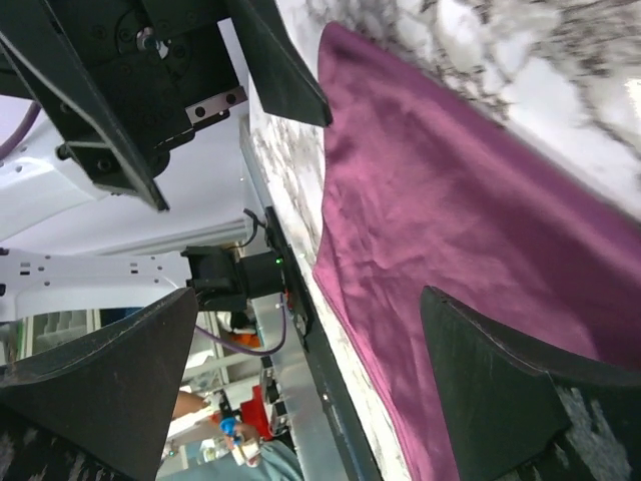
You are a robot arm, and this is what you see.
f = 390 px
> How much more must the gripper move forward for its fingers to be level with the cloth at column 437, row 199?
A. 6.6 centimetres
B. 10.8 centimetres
A
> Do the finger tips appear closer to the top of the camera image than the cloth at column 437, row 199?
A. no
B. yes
A
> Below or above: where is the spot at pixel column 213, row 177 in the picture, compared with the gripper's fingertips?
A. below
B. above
B
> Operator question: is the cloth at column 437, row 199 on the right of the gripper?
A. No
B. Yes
B
